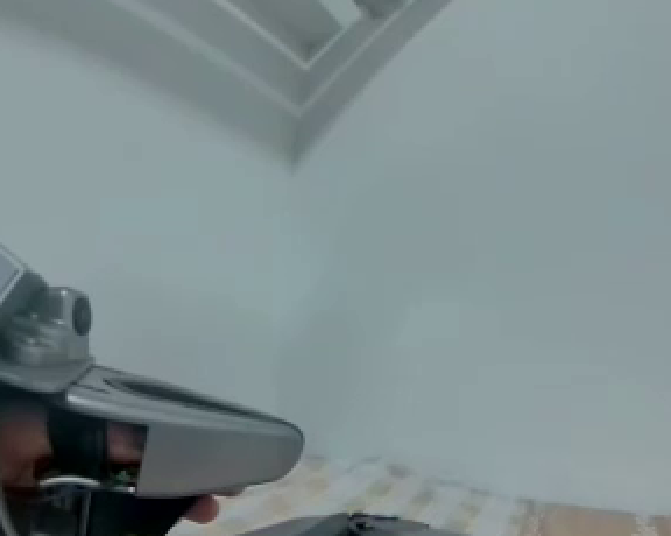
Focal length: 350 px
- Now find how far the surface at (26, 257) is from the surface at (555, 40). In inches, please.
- Approximately 38.5 in.
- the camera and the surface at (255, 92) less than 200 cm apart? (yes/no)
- Yes
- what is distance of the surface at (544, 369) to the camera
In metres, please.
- Roughly 0.455 m from the viewpoint.
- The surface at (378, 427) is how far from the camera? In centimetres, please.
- Depth: 58.8 cm.
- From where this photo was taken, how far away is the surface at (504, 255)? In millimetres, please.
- Around 543 mm.
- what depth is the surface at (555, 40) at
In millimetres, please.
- It's 584 mm away.
